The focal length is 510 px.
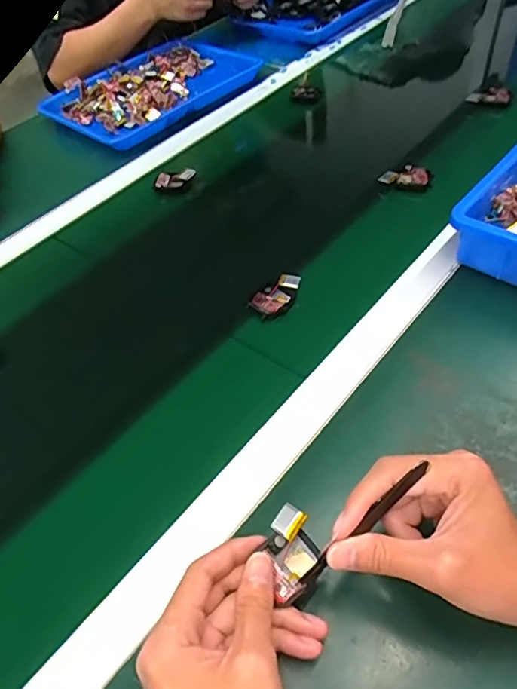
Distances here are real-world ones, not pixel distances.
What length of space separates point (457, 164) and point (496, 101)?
9.9cm

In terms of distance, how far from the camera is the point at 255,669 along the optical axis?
0.259m

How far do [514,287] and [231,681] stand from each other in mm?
432

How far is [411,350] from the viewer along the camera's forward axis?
1.532 ft

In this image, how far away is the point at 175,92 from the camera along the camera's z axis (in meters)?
0.858

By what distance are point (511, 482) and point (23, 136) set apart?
2.785 ft

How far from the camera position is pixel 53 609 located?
46.9 cm

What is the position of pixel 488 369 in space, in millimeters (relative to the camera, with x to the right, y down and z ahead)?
(204, 22, 455)

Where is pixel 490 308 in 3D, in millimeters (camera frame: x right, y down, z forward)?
(229, -35, 508)

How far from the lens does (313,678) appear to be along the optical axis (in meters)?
0.318

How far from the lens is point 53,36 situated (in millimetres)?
953

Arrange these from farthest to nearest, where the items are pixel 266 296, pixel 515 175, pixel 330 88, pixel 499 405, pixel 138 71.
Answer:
pixel 330 88
pixel 138 71
pixel 515 175
pixel 266 296
pixel 499 405

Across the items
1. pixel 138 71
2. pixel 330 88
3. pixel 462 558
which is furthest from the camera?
pixel 330 88

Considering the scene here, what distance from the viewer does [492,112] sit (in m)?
0.750

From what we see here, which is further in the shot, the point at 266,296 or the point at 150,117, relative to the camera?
the point at 150,117

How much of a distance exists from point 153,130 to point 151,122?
0.021 meters

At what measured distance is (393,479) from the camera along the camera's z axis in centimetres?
29.7

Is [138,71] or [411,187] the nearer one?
[411,187]

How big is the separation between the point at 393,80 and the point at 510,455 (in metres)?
1.219

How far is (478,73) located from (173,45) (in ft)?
3.680

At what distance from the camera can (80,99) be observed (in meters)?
0.859

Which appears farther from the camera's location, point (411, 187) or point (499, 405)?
point (411, 187)

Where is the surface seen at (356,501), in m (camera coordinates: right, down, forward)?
(0.057, 0.092, 0.300)
